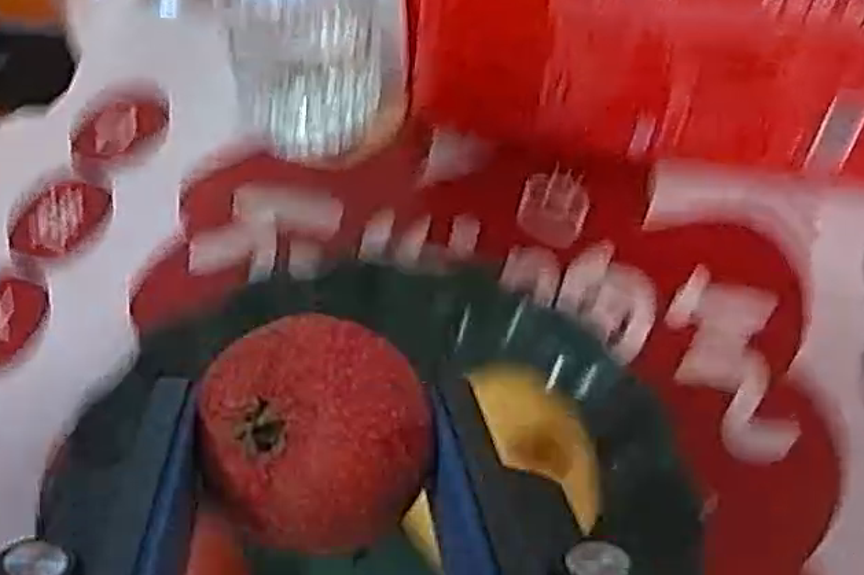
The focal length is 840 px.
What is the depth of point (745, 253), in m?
0.362
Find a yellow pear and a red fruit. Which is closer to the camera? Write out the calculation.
Yellow pear: at (533, 426), depth ≈ 25.8 cm
Red fruit: at (312, 406), depth ≈ 10.9 cm
Depths: 10.9 < 25.8
Answer: red fruit
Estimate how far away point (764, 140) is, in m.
0.364
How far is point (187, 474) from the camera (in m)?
0.106
